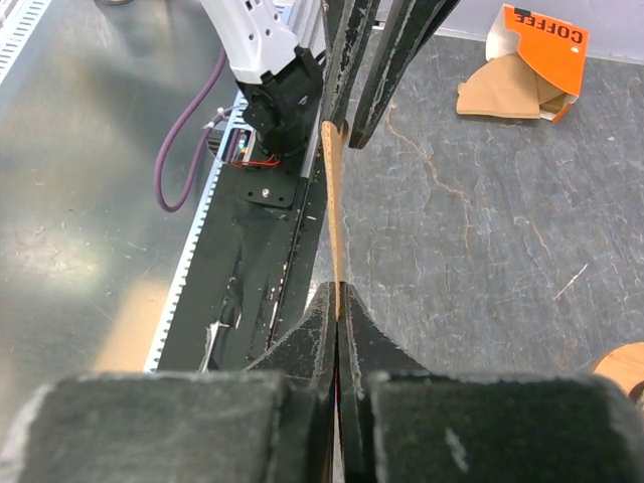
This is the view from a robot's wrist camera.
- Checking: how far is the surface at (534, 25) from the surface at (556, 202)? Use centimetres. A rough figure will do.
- 26 cm.
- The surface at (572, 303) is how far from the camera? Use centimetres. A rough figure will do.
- 50 cm.
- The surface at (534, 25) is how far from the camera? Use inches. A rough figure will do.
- 23 in.
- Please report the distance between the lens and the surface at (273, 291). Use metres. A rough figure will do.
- 0.52 m.
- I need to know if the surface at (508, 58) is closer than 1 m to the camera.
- Yes.
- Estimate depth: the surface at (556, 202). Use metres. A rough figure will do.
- 0.55 m.
